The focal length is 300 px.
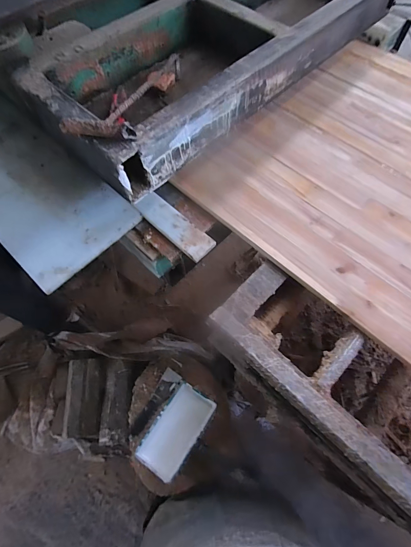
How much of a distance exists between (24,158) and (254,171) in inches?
23.03

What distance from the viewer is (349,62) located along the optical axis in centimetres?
98.7

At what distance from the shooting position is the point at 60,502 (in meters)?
1.19

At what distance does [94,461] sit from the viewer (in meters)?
1.23

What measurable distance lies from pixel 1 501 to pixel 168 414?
0.99 meters

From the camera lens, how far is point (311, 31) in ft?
2.18

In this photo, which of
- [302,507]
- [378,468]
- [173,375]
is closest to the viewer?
[378,468]

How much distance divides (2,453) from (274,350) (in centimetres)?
131.0

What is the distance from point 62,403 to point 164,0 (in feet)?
4.67

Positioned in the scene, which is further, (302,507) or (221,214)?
(302,507)

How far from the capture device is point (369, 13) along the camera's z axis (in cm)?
83.2

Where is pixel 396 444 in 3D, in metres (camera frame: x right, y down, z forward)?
(0.756, 0.676, 1.188)

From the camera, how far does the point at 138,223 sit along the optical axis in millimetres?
702

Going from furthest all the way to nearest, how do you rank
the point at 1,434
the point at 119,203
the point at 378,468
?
1. the point at 1,434
2. the point at 119,203
3. the point at 378,468

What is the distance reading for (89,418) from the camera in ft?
4.02

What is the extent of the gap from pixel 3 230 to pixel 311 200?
68.9 centimetres

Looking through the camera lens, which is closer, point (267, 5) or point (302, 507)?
point (267, 5)

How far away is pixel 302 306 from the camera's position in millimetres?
1388

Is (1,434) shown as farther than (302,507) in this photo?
Yes

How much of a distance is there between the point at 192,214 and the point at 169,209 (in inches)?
2.21

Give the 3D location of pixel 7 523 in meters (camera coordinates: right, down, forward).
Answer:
(-0.724, 0.920, 1.189)

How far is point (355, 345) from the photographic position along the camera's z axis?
56.1 centimetres

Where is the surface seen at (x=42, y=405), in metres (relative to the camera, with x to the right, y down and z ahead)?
(-0.676, 0.550, 1.327)
